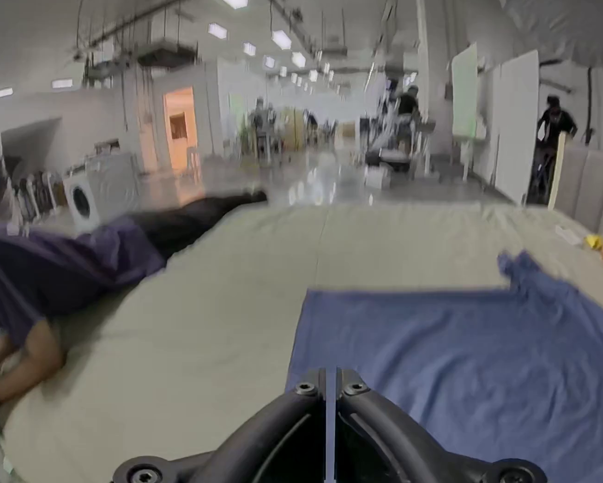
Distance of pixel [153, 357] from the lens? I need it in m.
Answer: 0.38m
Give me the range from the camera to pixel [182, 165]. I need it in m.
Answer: 6.81m
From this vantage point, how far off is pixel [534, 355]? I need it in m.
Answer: 0.28m
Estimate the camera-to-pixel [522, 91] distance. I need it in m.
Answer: 1.84m
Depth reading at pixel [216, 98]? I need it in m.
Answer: 6.16m
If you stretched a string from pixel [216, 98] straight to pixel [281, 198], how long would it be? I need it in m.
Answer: 4.90m
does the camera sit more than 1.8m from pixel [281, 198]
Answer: yes
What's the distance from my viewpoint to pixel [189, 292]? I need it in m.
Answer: 0.55m
